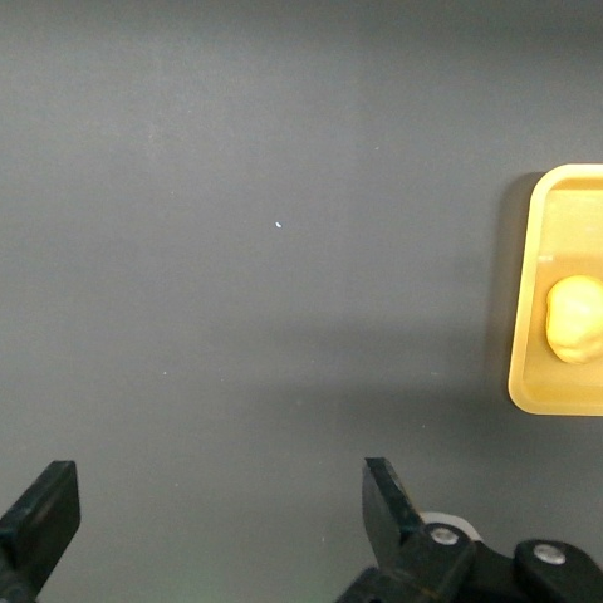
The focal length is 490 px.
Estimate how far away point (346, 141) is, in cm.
50.4
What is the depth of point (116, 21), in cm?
49.4
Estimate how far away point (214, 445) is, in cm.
58.0
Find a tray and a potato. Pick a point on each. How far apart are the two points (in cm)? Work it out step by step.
Tray: pixel (587, 202), depth ≈ 50.1 cm
Potato: pixel (582, 319), depth ≈ 47.6 cm
Difference across the image ≈ 12.3 cm
Depth difference = 50.1 − 47.6 = 2.5 cm
Distance = √(difference across the image² + depth difference²) = √(12.3² + 2.5²) = 12.6 cm
